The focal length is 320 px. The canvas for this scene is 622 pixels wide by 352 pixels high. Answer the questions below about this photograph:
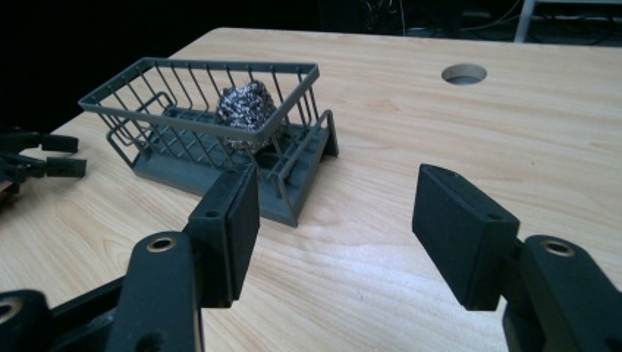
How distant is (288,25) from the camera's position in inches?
51.97

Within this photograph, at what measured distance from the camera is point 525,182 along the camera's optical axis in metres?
0.255

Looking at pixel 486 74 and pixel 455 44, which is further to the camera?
pixel 455 44

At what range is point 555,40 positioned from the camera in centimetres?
155.9

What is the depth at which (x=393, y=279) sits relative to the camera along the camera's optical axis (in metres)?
0.225

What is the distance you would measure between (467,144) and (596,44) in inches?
68.93

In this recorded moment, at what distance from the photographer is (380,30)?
1756 millimetres

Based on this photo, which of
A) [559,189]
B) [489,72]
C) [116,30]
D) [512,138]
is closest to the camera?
[559,189]

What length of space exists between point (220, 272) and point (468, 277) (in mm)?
58

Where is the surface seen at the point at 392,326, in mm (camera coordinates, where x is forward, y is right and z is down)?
(204, 53, 97)

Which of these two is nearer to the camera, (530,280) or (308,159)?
(530,280)

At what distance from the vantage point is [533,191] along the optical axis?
0.248 m

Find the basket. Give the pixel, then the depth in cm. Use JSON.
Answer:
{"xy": [198, 65], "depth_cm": 32.0}

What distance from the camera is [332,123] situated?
0.964 ft

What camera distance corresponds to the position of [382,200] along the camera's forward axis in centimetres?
27.5

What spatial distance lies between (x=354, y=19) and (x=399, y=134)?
56.52 inches

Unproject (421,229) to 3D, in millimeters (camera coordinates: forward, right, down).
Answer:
(99, 35, 17)

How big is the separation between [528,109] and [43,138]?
588 mm
